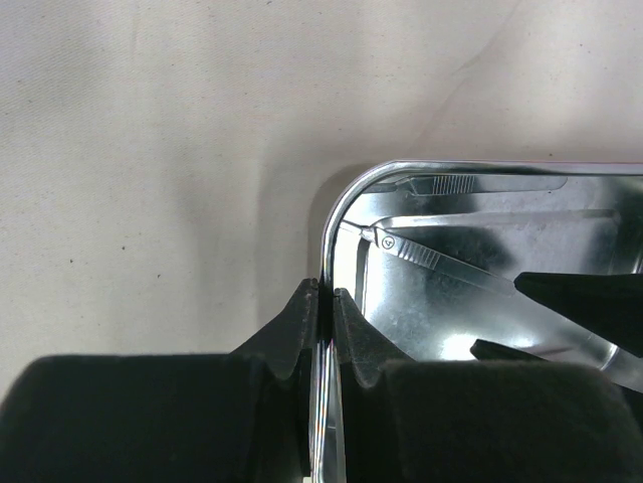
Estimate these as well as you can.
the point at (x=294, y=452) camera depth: 6.1 cm.
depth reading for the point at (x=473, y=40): 16.9 cm.
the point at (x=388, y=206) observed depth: 18.2 cm.
